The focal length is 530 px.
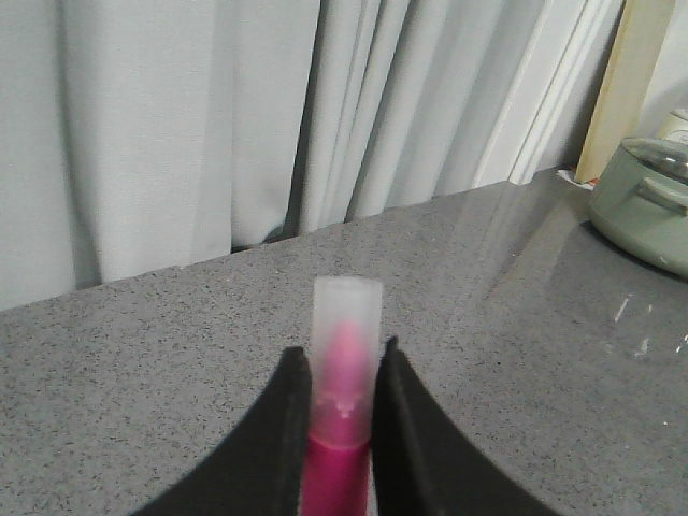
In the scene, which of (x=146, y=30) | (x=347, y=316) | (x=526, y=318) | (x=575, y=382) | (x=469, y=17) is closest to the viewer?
(x=347, y=316)

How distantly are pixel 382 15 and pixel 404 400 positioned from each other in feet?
1.77

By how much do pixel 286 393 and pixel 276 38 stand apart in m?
0.45

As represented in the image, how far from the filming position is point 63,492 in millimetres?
293

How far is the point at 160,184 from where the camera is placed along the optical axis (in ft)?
1.47

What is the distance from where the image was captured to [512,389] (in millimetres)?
471

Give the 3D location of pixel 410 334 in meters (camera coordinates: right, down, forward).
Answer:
(0.062, 0.093, 0.500)

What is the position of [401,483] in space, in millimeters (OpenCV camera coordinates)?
(8, 36, 77)

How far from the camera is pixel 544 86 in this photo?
876mm

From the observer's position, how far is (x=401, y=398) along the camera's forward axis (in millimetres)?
90

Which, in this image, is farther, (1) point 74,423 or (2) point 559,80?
(2) point 559,80

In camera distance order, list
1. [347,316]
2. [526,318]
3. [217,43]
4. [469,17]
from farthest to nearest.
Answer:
[469,17] > [526,318] > [217,43] > [347,316]

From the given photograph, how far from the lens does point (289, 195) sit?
0.61m

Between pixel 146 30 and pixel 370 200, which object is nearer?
pixel 146 30

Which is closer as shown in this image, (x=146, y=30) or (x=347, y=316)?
(x=347, y=316)

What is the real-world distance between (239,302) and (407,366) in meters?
0.39

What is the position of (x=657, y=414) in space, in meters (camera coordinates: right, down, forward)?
(0.288, 0.164, 0.493)

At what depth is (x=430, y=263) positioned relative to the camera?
2.067 feet

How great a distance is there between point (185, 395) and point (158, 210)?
0.17m

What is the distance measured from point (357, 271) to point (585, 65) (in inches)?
25.59

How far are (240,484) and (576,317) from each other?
0.61 meters

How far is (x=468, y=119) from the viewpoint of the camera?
0.78 m

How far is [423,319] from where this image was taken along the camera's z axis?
527 mm
